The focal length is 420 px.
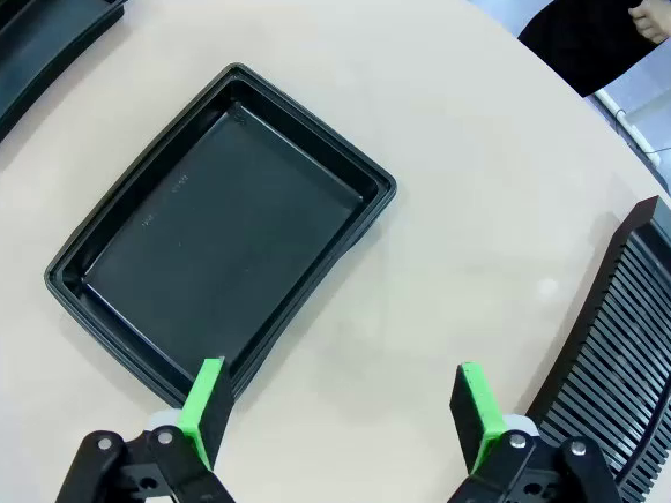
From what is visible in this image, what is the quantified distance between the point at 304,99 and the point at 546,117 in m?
0.211

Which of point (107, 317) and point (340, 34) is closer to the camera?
point (107, 317)

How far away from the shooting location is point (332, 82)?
0.291 m

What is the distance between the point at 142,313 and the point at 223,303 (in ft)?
0.176

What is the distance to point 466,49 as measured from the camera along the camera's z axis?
12.48 inches

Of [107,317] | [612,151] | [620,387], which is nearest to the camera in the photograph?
[107,317]

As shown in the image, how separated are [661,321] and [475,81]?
268 mm

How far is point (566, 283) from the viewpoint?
0.294 metres

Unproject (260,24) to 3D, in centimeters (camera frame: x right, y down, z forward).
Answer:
(-5.9, -18.0, 29.1)

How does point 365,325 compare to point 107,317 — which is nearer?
point 107,317

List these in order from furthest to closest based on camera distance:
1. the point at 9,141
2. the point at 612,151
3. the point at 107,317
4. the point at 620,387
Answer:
the point at 612,151 → the point at 620,387 → the point at 9,141 → the point at 107,317

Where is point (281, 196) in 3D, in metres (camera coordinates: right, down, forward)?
(-0.036, -0.036, 0.269)

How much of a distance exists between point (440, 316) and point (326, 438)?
0.112m

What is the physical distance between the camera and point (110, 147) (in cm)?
25.8

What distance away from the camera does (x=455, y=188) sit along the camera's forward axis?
29.1 cm

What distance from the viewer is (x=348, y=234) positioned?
9.65 inches

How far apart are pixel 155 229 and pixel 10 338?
139mm

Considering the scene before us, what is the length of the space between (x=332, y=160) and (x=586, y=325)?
0.749 feet

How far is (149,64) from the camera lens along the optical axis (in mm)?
272

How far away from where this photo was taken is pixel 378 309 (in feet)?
0.880

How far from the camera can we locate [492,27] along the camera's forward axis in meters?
0.329

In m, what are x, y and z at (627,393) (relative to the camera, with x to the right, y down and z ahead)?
(0.241, 0.117, 0.267)

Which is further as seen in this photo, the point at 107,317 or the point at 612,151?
the point at 612,151
